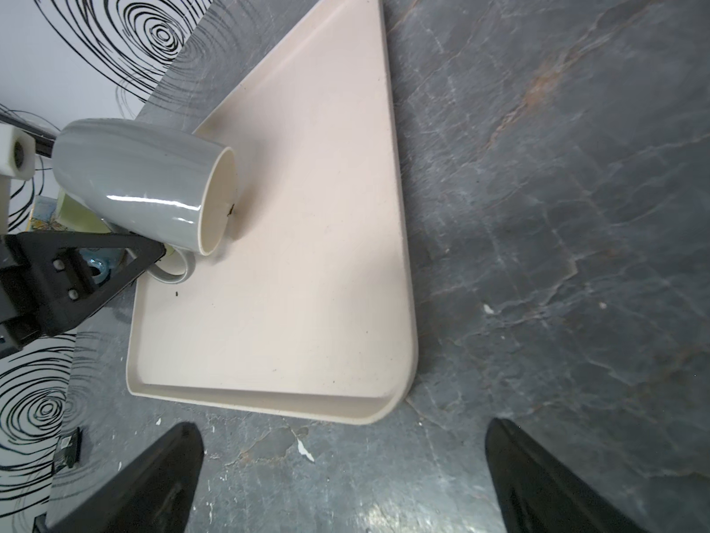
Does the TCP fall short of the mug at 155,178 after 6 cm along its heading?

Yes

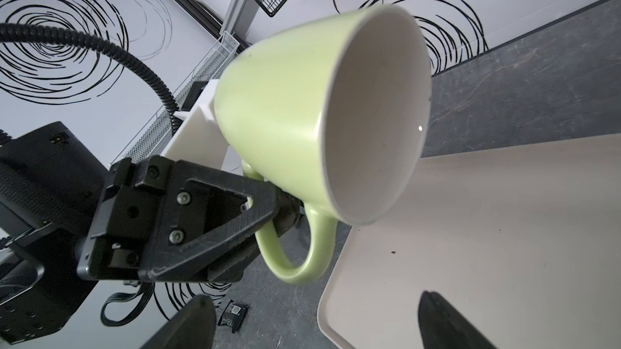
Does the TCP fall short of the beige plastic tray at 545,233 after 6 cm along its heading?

Yes

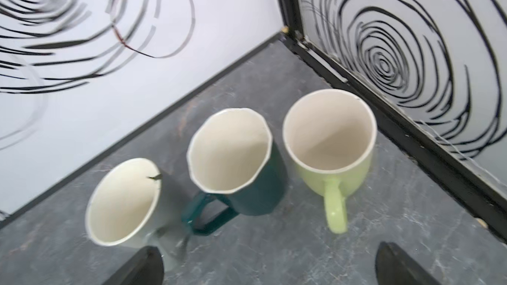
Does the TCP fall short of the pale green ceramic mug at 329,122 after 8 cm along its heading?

Yes

